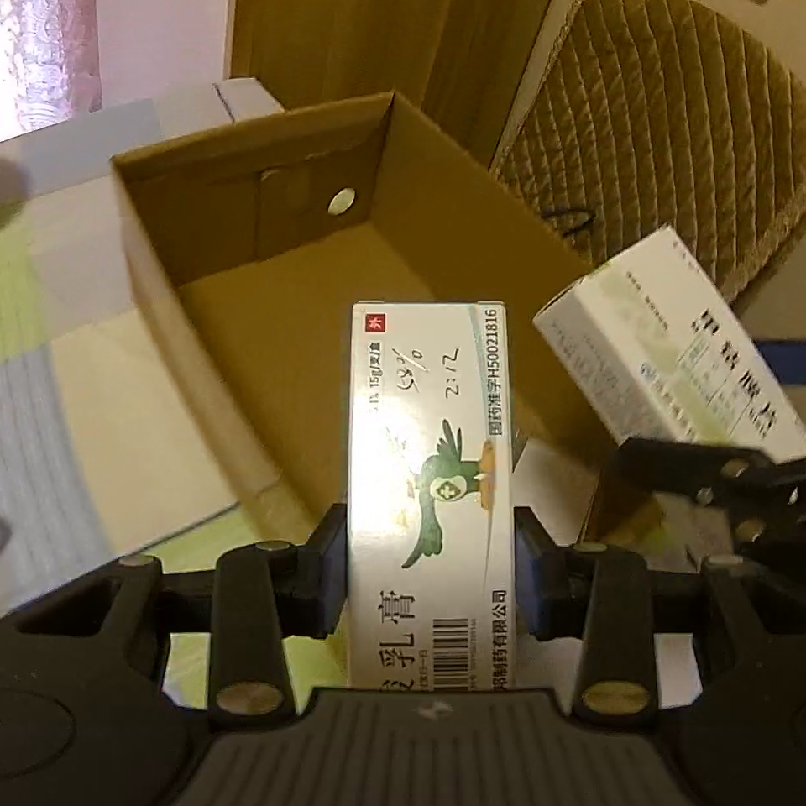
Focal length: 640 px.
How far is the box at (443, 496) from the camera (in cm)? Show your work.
Physical size ≈ 3.4 cm
Opposite edges: (348, 496), (510, 497)
Apparent size = √((510 - 348)² + (497 - 496)²) = 162 px
Depth = focal length · physical size / apparent size = 640 · 3.4 / 162 = 13.4 cm
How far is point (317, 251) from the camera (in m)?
0.50
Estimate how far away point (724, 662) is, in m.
0.07
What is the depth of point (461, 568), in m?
0.13
